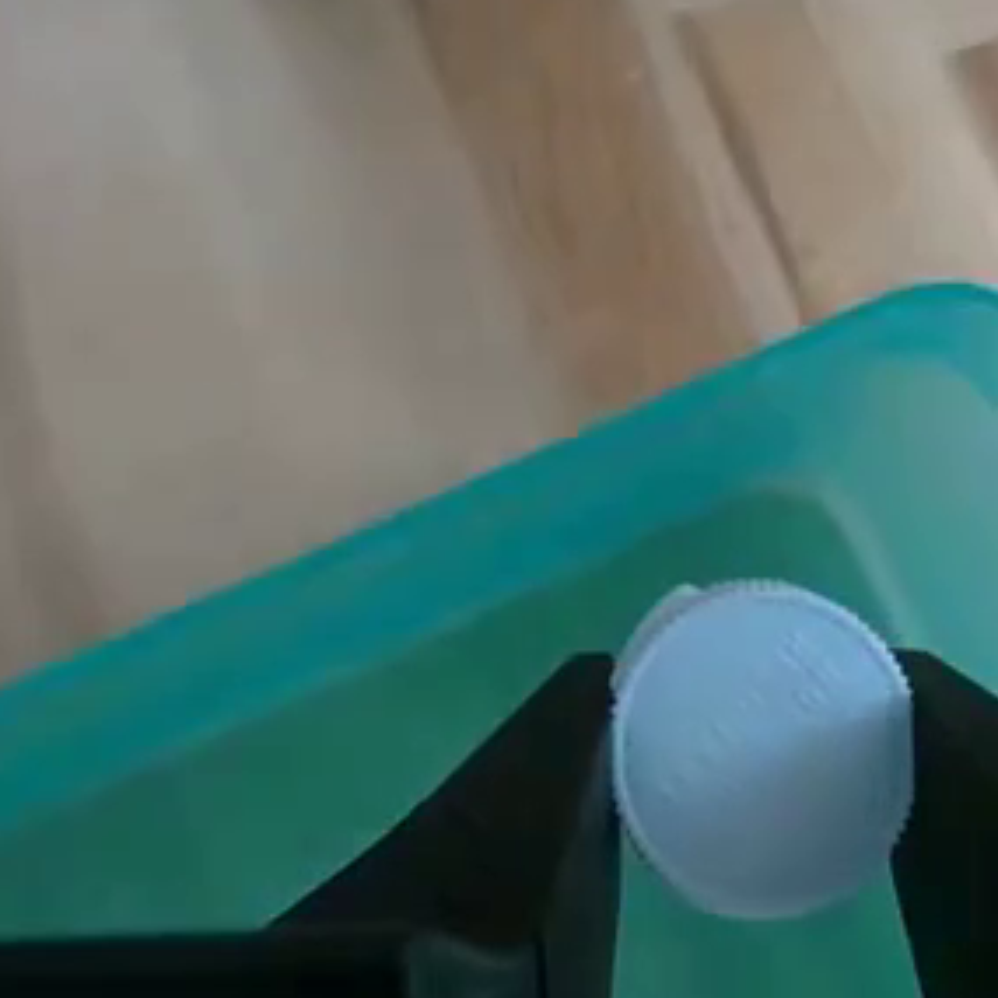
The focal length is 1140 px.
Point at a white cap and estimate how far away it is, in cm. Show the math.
Pixel: (761, 747)
Endpoints: (761, 579), (761, 919)
Size in the image = 919 − 579 = 340 px
Physical size ≈ 2.7 cm
Distance from the camera = focal length × physical size / size in the image = 1140 × 2.7 / 340 = 9.1 cm
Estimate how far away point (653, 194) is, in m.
0.197
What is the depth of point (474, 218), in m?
0.191
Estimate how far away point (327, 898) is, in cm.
6.4
